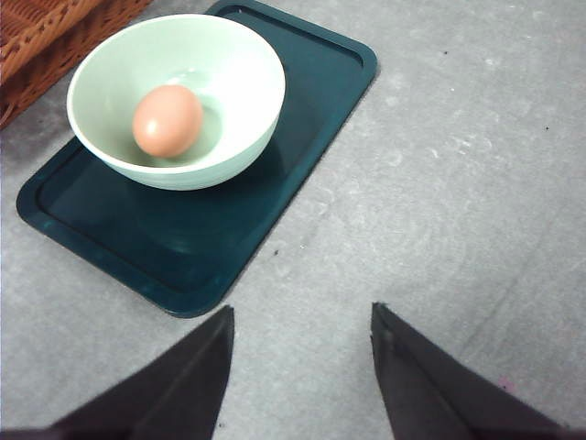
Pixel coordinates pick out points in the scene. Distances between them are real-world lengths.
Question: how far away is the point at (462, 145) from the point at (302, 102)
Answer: Approx. 130 millimetres

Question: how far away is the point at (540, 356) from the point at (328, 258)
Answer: Approx. 140 millimetres

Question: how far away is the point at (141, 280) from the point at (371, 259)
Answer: Approx. 148 millimetres

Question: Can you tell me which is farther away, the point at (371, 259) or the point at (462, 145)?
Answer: The point at (462, 145)

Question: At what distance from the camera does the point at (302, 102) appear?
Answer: Approx. 334 millimetres

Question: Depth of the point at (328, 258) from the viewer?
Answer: Approx. 276 millimetres

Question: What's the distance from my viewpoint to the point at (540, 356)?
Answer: Approx. 250 millimetres

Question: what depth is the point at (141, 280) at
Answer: Approx. 259 millimetres

